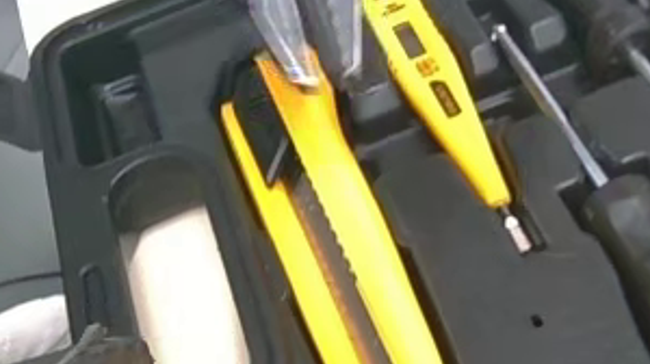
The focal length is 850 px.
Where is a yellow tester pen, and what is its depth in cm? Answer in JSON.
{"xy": [423, 66], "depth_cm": 24.0}
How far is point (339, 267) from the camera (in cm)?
20.9
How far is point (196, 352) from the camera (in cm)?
22.2
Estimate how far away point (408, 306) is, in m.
0.20
